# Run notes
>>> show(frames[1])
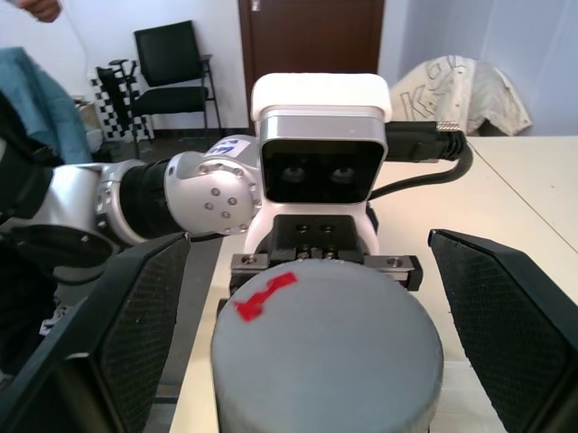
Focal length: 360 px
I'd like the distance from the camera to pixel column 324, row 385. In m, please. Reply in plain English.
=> About 0.065 m from the camera.
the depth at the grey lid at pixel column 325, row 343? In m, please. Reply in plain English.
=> I'd estimate 0.072 m.
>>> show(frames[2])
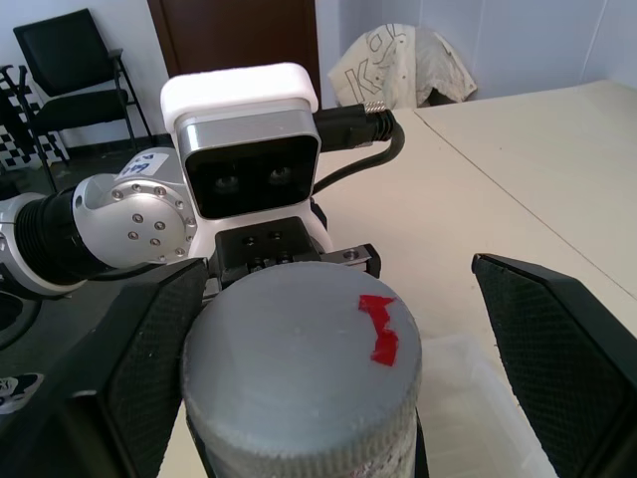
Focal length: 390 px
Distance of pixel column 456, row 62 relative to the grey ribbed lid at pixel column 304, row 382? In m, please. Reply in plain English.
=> I'd say 1.290 m.
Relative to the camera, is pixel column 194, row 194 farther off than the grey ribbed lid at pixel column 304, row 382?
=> yes
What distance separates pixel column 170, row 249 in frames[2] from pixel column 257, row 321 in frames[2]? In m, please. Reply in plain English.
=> Just about 0.163 m.
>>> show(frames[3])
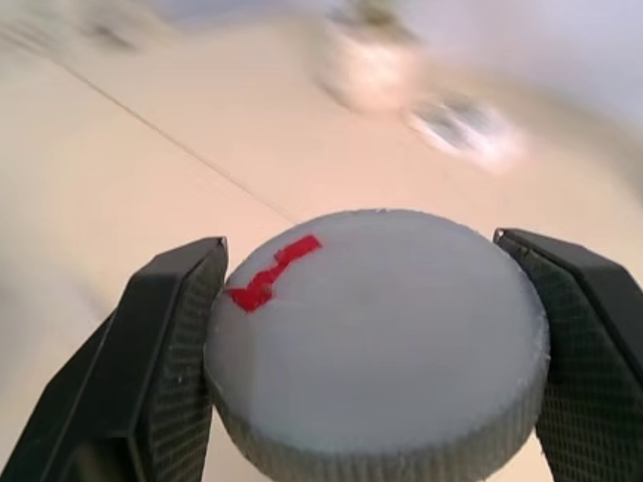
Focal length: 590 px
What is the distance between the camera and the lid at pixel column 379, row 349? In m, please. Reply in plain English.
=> Maybe 0.077 m.
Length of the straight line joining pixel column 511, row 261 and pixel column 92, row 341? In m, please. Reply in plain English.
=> It's about 0.060 m.
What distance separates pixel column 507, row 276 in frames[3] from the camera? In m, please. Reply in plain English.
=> About 0.085 m from the camera.
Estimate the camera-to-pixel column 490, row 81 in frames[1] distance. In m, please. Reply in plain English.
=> It's 1.145 m away.
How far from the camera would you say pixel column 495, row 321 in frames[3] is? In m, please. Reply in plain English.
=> The camera is 0.079 m from pixel column 495, row 321 in frames[3].
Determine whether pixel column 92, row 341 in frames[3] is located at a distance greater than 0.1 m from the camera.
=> no
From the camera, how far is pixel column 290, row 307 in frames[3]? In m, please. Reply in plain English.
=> Close to 0.083 m.
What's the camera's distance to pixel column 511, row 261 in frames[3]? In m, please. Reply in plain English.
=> About 0.089 m from the camera.
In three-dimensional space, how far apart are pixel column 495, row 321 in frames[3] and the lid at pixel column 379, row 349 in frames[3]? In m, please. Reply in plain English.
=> They're about 0.016 m apart.
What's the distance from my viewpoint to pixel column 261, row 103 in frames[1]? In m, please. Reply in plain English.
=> 0.125 m, roughly.
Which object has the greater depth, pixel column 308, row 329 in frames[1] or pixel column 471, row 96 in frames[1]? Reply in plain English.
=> That's pixel column 471, row 96 in frames[1].
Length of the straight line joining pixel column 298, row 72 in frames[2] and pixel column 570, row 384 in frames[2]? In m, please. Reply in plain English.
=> Just about 0.110 m.
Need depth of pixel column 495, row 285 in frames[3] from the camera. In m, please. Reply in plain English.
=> Around 0.084 m.
